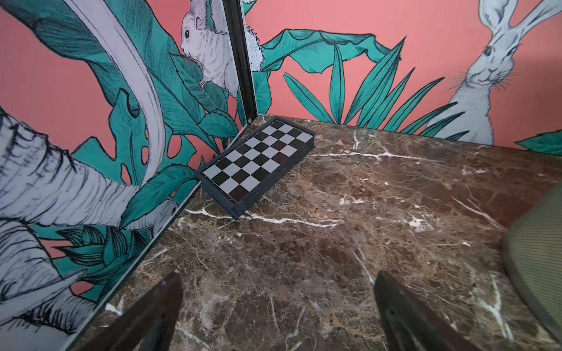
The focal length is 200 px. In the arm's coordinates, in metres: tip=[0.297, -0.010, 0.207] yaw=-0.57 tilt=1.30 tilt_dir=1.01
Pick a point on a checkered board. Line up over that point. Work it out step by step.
Checkered board: at (258, 160)
Going straight down, the gripper lands at: (283, 350)
Gap right in the image ≈ -0.041 m
Gap up in the image ≈ 0.270 m
Image right, in the arm's axes = (cos(yaw), sin(yaw)) = (cos(-0.57), sin(-0.57)) = (0.842, -0.540)
Image up, in the arm's axes = (-sin(yaw), cos(yaw)) = (0.540, 0.842)
Move = gap right * image right + gap up * image up = -0.041 * (0.842, -0.540) + 0.270 * (0.540, 0.842) = (0.111, 0.249) m
Goal = tip + move = (0.297, -0.010) + (0.111, 0.249) = (0.408, 0.239) m
Length of the move = sqrt(0.111^2 + 0.249^2) = 0.273 m
Lined up to begin with (within 0.02 m)? 0.273 >= 0.02, so no
